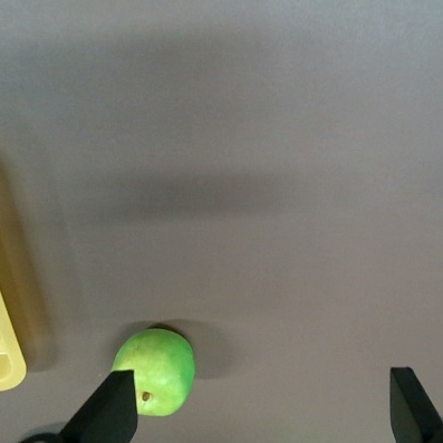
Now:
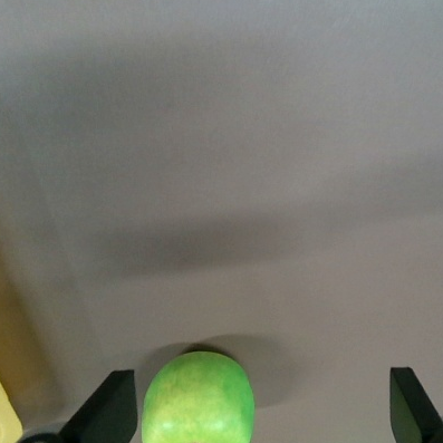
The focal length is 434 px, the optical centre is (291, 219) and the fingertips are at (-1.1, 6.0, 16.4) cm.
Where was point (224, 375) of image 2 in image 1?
[173, 347]
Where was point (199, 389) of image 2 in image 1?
[152, 353]
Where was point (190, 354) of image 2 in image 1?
[152, 329]
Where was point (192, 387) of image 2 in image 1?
[147, 352]
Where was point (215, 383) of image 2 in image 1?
[165, 351]
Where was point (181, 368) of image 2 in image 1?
[142, 338]
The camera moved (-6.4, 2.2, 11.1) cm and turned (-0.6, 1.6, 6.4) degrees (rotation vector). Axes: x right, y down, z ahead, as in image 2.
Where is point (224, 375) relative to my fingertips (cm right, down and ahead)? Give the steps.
Same point in image 1: (173, 347)
Lens distortion: small
Corrected for the turn = (173, 347) rotated by (0.6, -1.6, -6.4) degrees = (175, 356)
Shift in x = 175 − 224 = -49 px
Pixels from centre = 175 − 291 = -116 px
Depth = (focal length × move right − pixels from centre × move ahead) ÷ shift = (434 × (-6.4) − (-116) × 11.1) ÷ (-49) = (-2777.6 − (-1287.6)) ÷ (-49) = -1490 ÷ (-49) = 30.4 cm
Right of the camera = (x − centre x) × depth ÷ focal length = (224 − 291) × 30.4 ÷ 434 = -4.7 cm
Down from the camera = (y − centre y) × depth ÷ focal length = (375 − 219) × 30.4 ÷ 434 = 10.9 cm
Offset = (right, down, depth) − fingertips = (-4.7, 10.9, 30.4) − (-1.1, 6.0, 16.4) = (-3.6, 4.9, 14.0) cm
Between the fingers? no
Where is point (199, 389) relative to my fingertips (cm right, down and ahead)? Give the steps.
Same point in image 1: (152, 353)
Lens distortion: small
Corrected for the turn = (152, 353) rotated by (0.6, -1.6, -6.4) degrees = (155, 365)
Shift in x = 155 − 199 = -44 px
Pixels from centre = 155 − 291 = -136 px
Depth = (focal length × move right − pixels from centre × move ahead) ÷ shift = (434 × (-6.4) − (-136) × 11.1) ÷ (-44) = (-2777.6 − (-1509.6)) ÷ (-44) = -1268 ÷ (-44) = 28.8 cm
Right of the camera = (x − centre x) × depth ÷ focal length = (199 − 291) × 28.8 ÷ 434 = -6.1 cm
Down from the camera = (y − centre y) × depth ÷ focal length = (389 − 219) × 28.8 ÷ 434 = 11.3 cm
Offset = (right, down, depth) − fingertips = (-6.1, 11.3, 28.8) − (-1.1, 6.0, 16.4) = (-5.0, 5.3, 12.4) cm
Between the fingers? no
